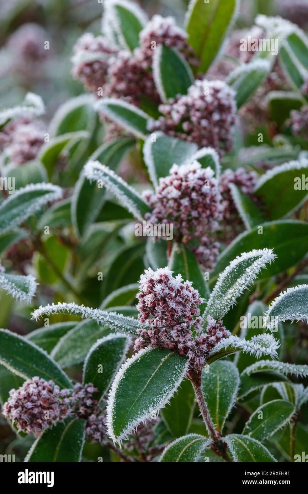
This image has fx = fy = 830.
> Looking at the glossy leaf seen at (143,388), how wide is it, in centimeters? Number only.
3.2
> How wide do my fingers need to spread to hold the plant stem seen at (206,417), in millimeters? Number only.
4
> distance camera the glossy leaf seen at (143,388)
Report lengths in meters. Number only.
0.469
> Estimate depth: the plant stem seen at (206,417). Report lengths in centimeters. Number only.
51.2
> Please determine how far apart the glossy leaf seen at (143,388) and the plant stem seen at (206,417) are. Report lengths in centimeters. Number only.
6.3
